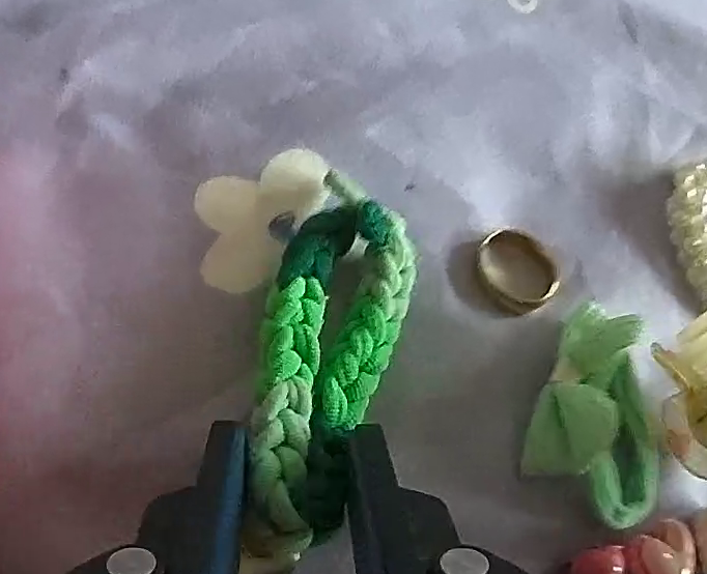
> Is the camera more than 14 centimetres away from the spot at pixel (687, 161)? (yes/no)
Yes
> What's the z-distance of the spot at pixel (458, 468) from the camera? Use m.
0.138 metres
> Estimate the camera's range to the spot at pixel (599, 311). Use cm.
15.2 centimetres
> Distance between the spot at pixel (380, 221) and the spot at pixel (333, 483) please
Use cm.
6.1 centimetres
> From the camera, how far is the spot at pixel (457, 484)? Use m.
0.136 metres
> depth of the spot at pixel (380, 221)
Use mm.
147 millimetres
